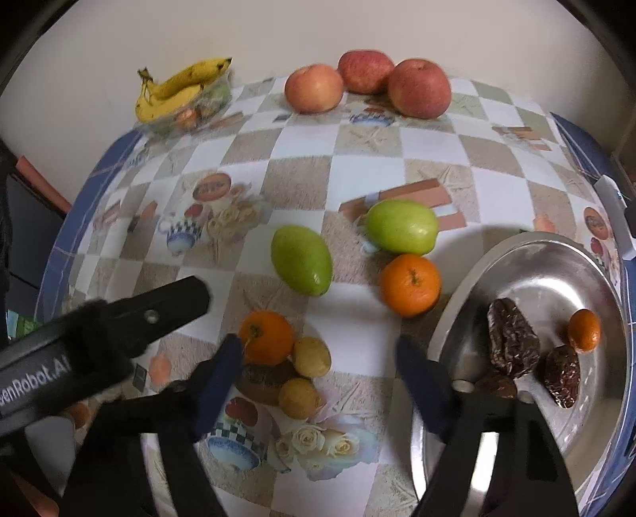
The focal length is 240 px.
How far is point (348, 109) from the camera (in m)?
0.26
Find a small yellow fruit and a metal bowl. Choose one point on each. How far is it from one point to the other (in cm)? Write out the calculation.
Small yellow fruit: pixel (310, 356), depth ≈ 14.3 cm
Metal bowl: pixel (508, 271), depth ≈ 13.6 cm
Difference across the image ≈ 15.2 cm
Depth difference = 14.3 − 13.6 = 0.7 cm
Straight-line distance = √(difference across the image² + depth difference²) = √(15.2² + 0.7²) = 15.2 cm
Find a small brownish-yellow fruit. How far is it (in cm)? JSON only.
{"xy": [299, 399], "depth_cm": 13.4}
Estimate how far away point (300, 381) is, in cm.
14.2
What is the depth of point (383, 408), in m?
0.14
